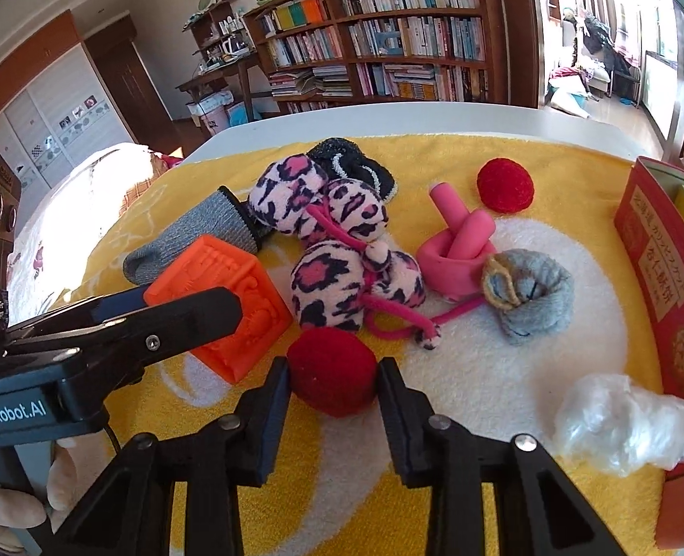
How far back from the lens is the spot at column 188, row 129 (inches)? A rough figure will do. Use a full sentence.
The scene depth at the spot at column 188, row 129 is 131 in.
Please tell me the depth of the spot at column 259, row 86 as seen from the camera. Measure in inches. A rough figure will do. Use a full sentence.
The range from the camera to the spot at column 259, row 86 is 84 in.
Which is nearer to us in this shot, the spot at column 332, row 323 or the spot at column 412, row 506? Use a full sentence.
Between the spot at column 412, row 506 and the spot at column 332, row 323, the nearer to the camera turns out to be the spot at column 412, row 506.
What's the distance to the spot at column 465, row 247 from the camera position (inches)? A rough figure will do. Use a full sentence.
Along the camera's viewing axis, the spot at column 465, row 247 is 6 in out.
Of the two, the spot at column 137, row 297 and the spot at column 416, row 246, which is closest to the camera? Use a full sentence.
Comparing how far the spot at column 137, row 297 and the spot at column 416, row 246 are from the camera, the nearer is the spot at column 137, row 297.
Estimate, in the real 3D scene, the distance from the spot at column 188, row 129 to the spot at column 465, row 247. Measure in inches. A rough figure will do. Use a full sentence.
In the real scene, the spot at column 188, row 129 and the spot at column 465, row 247 are separated by 172 in, point to point.
